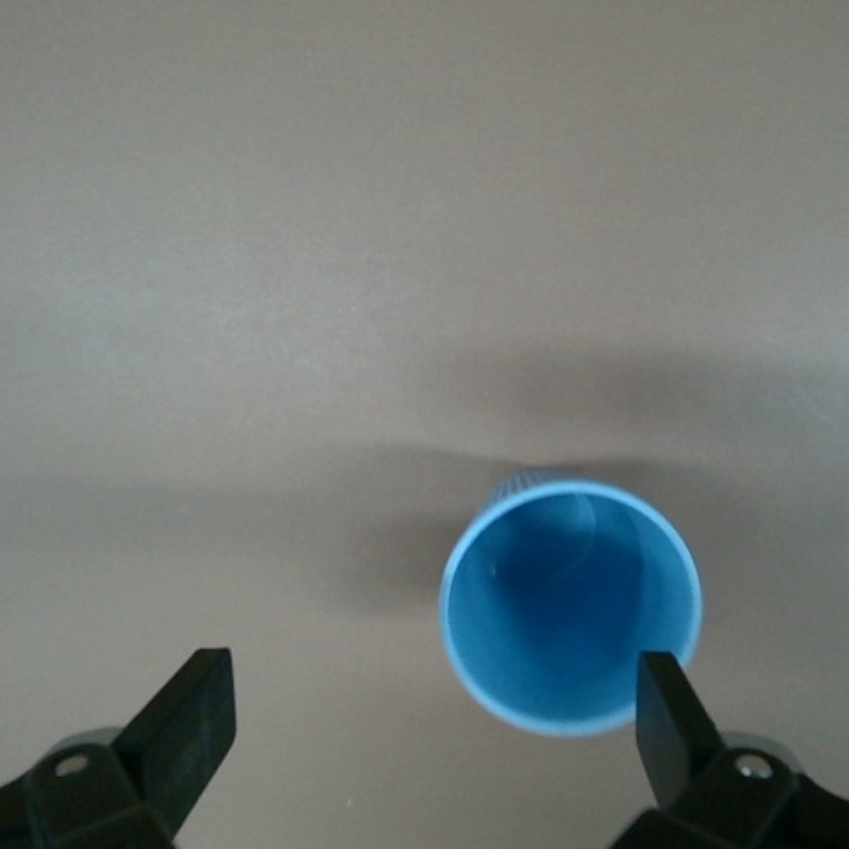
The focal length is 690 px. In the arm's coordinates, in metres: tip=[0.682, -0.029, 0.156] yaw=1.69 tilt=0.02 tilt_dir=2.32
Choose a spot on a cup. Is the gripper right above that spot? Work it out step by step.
Cup: at (570, 604)
Spot straight below the gripper: (442, 622)
Error right in the image: about 0.051 m
Error up in the image: about -0.021 m (measured in the arm's xy plane; from this camera angle, the point appears above the landing spot)
Image right, in the arm's axes = (cos(yaw), sin(yaw)) = (cos(1.69), sin(1.69)) = (-0.119, 0.993)
Image up, in the arm's axes = (-sin(yaw), cos(yaw)) = (-0.993, -0.119)
Move = error right * image right + error up * image up = 0.051 * (-0.119, 0.993) + (-0.021) * (-0.993, -0.119) = (0.015, 0.053) m
Target = tip + move = (0.682, -0.029) + (0.015, 0.053) = (0.697, 0.024) m
Length of the move = sqrt(0.015^2 + 0.053^2) = 0.055 m
Lined up (within 0.02 m)? 0.055 >= 0.02, so no
